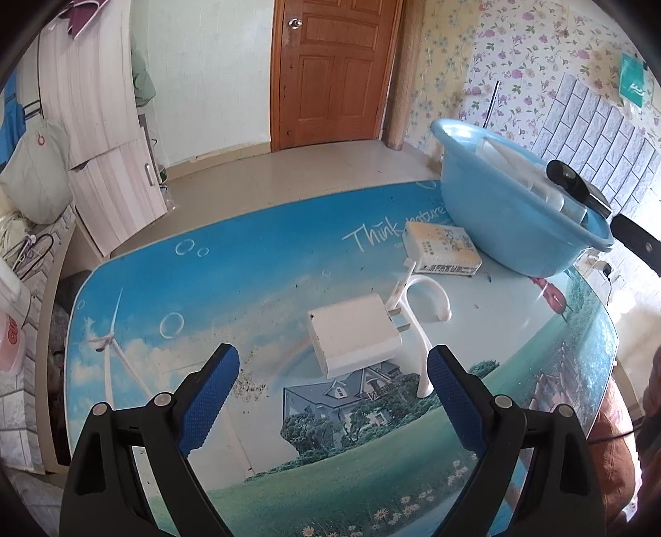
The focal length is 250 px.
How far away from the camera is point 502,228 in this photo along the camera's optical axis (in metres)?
0.182

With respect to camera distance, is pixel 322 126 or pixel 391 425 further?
pixel 322 126

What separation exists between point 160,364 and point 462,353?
0.206 metres

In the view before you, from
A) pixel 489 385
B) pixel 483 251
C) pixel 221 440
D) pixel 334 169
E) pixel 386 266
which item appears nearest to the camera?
pixel 221 440

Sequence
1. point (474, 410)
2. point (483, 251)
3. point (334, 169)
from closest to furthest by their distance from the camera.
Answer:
point (474, 410)
point (483, 251)
point (334, 169)

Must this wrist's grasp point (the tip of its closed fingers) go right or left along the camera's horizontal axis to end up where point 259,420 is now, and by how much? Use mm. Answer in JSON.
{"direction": "left", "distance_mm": 40}

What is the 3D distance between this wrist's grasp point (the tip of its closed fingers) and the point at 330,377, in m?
0.023

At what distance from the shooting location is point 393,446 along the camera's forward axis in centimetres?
11.5

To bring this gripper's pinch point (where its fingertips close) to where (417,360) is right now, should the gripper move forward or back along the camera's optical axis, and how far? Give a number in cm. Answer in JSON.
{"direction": "forward", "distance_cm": 2.1}

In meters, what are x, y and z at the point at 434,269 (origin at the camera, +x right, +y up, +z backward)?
(0.083, 0.006, -0.195)

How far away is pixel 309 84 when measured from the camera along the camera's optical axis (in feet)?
4.100

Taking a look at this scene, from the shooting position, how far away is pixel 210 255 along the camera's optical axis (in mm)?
198

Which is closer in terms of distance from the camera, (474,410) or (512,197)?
(474,410)

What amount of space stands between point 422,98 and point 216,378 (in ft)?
6.329

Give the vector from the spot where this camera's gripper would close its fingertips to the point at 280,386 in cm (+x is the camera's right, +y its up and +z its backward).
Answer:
(-3.0, -2.9, -0.5)

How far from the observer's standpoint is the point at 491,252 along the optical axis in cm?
21.2

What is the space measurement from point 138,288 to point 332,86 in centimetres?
170.5

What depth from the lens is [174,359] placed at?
0.137 meters

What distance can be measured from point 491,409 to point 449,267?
148mm

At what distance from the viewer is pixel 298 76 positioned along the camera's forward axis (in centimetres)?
117.0

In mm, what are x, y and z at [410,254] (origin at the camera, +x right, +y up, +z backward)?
(66, 19, -209)

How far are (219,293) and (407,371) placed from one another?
14.0cm

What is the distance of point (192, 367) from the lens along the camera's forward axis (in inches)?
5.34

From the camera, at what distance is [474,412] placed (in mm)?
63

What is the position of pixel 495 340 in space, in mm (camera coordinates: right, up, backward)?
(127, -50, -163)

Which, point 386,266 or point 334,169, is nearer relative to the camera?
point 386,266
